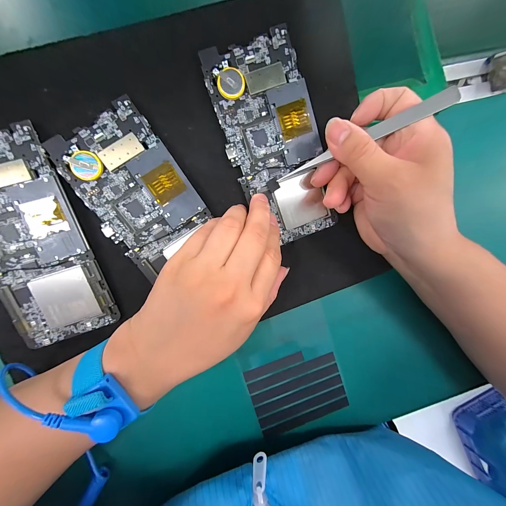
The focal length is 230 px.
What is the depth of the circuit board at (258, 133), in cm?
18.4
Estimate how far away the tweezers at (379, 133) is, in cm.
16.3
